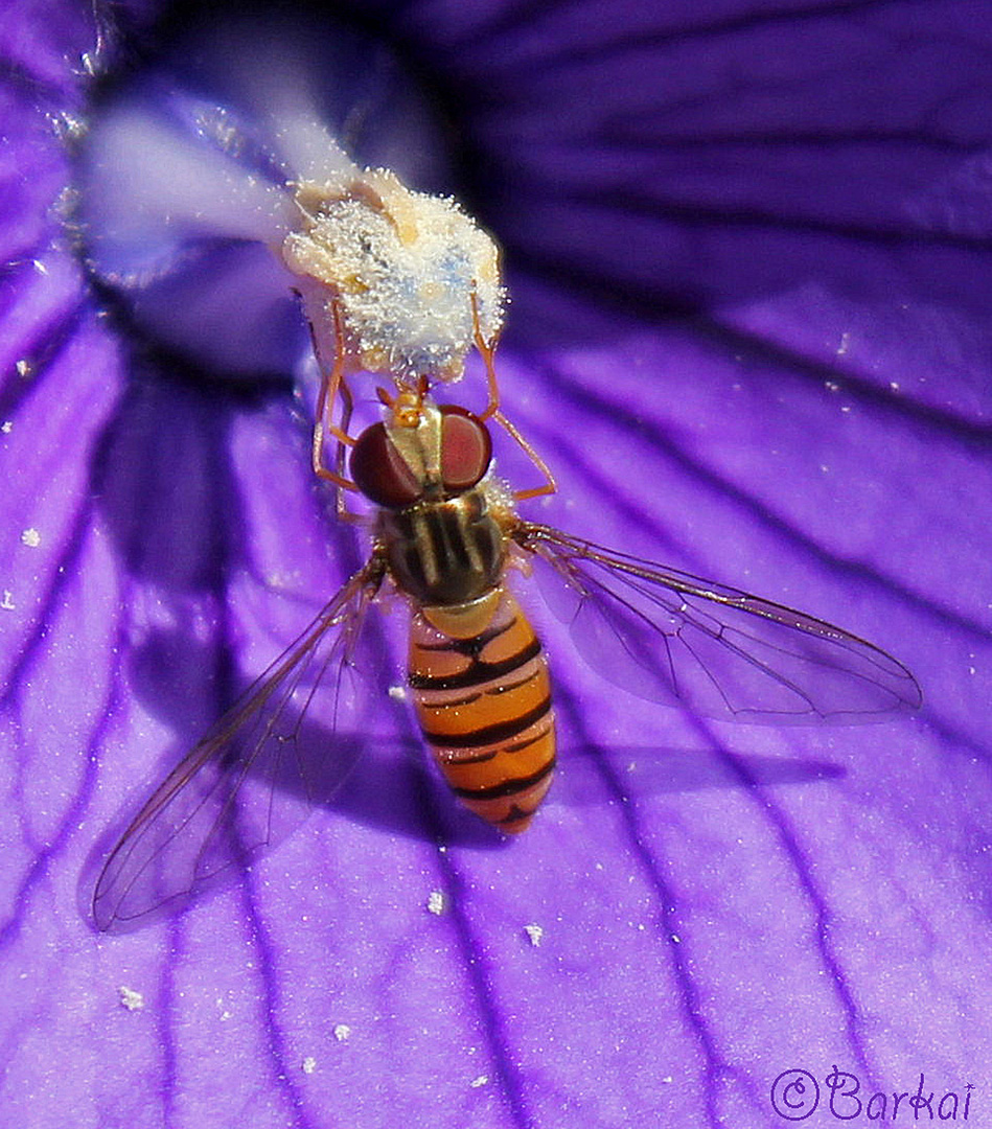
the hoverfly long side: 1.7 cm
